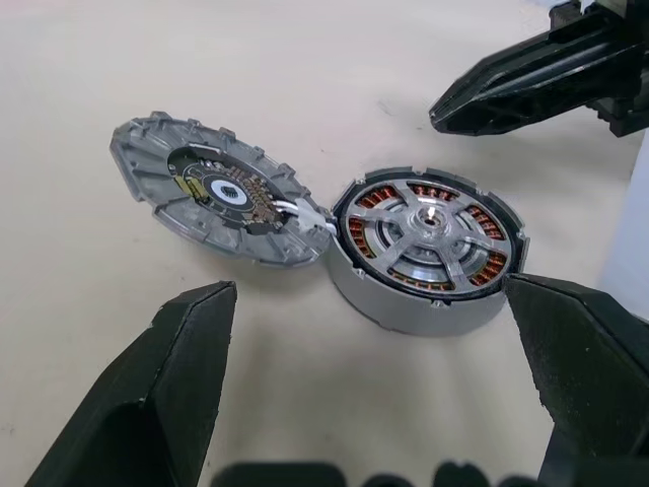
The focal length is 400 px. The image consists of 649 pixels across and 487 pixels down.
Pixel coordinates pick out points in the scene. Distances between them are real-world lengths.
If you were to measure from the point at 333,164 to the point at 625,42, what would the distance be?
0.423 feet

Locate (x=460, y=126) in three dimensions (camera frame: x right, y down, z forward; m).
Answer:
(0.056, -0.051, 0.167)

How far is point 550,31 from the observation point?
0.15 metres

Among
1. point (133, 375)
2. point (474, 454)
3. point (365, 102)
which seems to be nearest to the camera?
point (133, 375)

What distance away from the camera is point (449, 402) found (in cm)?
14.0

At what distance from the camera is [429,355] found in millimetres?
151

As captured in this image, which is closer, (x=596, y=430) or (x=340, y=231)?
(x=596, y=430)

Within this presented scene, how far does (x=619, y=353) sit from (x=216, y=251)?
9.0cm

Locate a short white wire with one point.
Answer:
[305, 210]

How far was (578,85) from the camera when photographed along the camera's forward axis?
5.95 inches

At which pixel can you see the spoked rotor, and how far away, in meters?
(425,226), 0.164 meters

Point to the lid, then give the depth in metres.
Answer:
(218, 192), 0.139 metres

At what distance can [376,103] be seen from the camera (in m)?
0.27

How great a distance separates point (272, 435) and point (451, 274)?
0.08 m

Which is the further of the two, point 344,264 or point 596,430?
point 344,264

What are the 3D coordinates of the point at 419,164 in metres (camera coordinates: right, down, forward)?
(0.051, -0.047, 0.223)

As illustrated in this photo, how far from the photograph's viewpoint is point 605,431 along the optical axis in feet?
0.22

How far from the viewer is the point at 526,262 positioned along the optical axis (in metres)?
0.19

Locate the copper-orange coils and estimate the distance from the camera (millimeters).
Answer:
[377,198], 179 millimeters

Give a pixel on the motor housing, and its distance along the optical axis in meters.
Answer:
(426, 249), 0.157 meters

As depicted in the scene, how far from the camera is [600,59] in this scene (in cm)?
14.4
